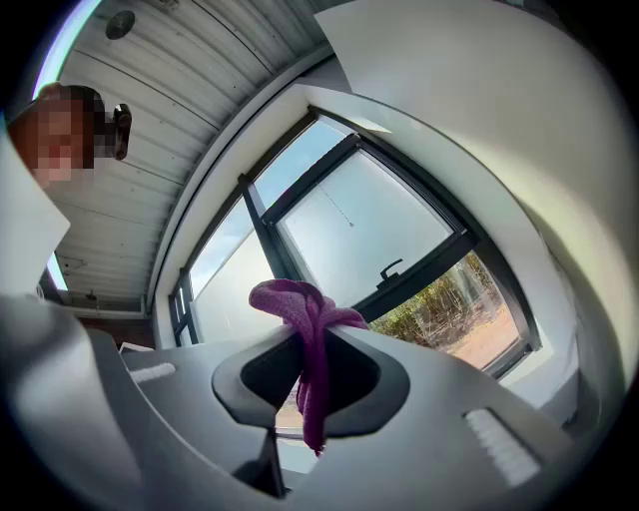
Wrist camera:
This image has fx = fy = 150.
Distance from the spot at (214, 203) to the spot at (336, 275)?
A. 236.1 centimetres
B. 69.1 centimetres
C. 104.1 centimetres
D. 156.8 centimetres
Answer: D
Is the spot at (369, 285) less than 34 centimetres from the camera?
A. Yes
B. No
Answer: B
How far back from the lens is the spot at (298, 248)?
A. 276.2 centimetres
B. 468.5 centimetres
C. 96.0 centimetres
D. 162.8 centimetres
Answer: C
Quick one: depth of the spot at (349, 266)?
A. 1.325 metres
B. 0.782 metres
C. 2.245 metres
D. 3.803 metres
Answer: B
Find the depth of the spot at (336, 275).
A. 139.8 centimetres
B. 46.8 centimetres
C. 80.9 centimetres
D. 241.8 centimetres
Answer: C
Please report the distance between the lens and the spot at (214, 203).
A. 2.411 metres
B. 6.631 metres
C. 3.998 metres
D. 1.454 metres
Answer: D
